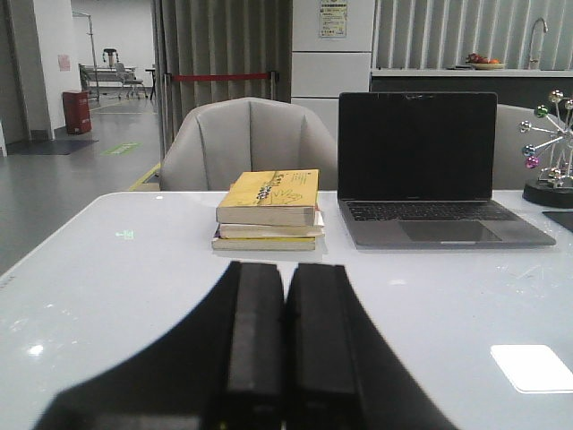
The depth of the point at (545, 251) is 653 millimetres.
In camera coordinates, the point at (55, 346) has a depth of 439 millimetres.
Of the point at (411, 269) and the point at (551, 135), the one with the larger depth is the point at (551, 135).
